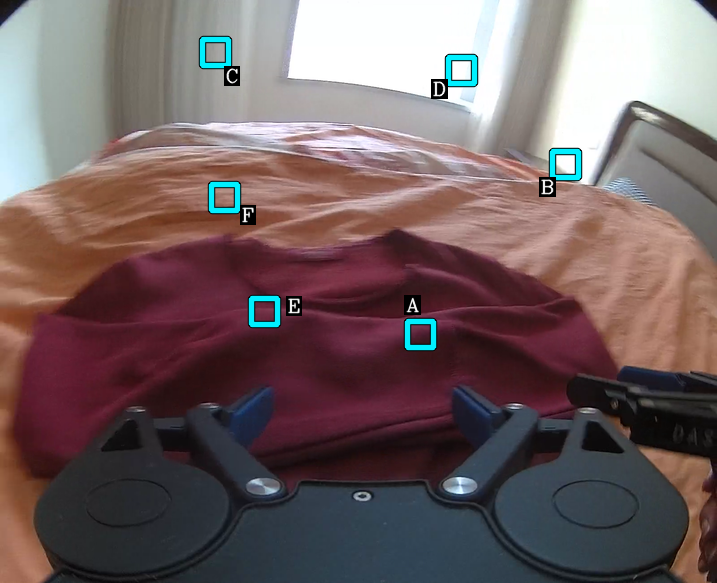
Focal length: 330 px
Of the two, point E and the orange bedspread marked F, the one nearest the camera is point E.
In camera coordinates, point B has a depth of 1.76 metres.
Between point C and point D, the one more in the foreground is point C.
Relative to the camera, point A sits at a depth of 0.24 metres.
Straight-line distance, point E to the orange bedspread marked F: 0.18 metres.
